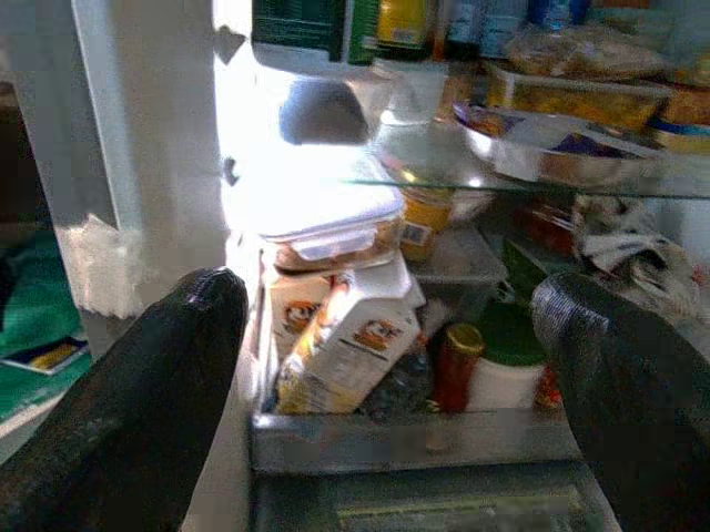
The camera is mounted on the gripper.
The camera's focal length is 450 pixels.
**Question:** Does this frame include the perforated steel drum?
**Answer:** no

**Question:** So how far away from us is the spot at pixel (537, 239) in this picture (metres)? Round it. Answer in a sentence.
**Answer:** Its depth is about 0.54m.

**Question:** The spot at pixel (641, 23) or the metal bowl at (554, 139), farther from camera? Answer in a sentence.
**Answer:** My answer is the spot at pixel (641, 23).

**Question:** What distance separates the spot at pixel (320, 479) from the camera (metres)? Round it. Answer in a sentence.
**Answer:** I'd say 0.50m.

